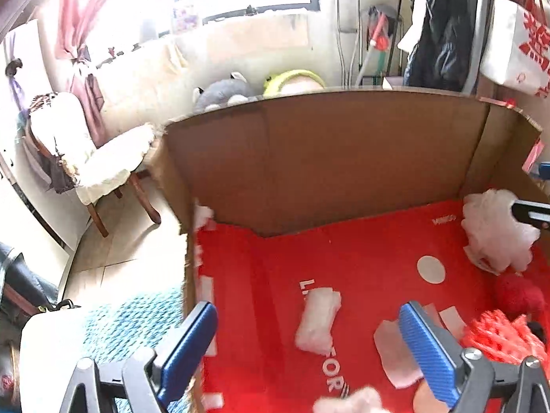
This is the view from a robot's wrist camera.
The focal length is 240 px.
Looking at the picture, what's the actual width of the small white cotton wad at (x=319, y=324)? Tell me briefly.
Somewhere near 2.8 centimetres.

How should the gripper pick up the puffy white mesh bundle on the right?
Squeeze it gently, since it looks soft.

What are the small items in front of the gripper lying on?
They are lying on a red surface with white lettering, inside a cardboard enclosure.

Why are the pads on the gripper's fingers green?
They aren't green; they're blue.

